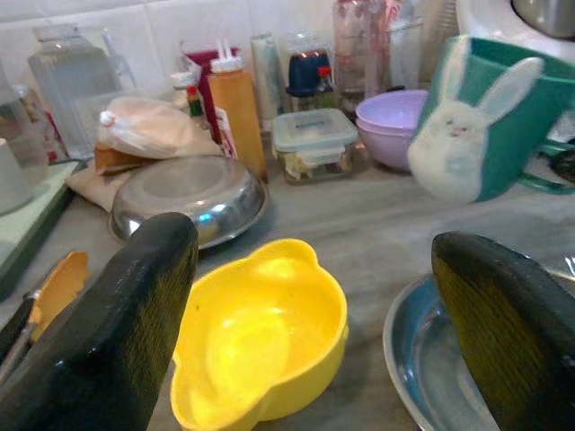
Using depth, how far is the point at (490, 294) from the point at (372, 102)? Close to 481 mm.
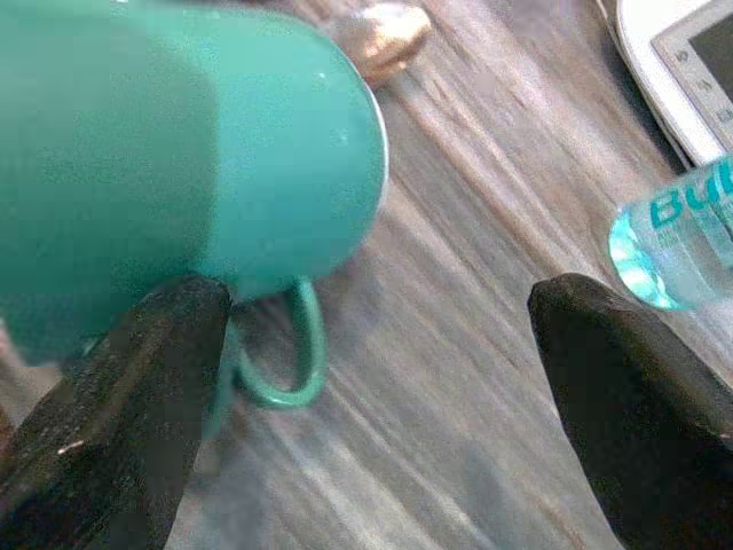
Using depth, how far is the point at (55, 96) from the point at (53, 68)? Close to 5 mm.
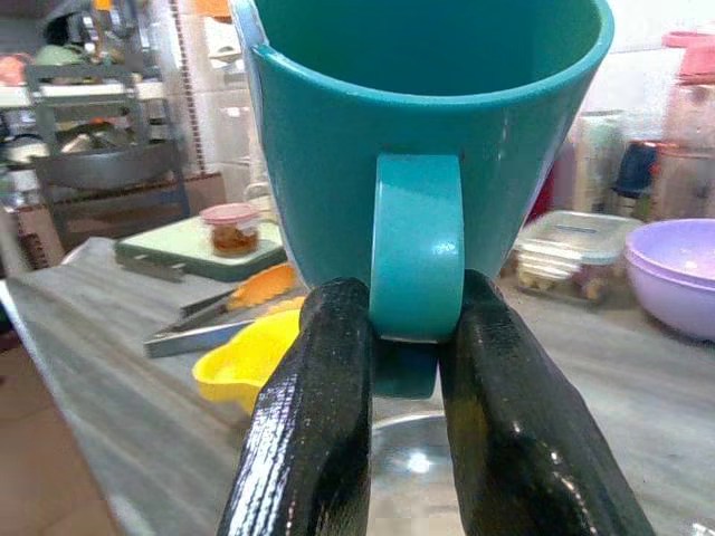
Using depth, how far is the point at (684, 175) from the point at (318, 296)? Close to 521 mm.
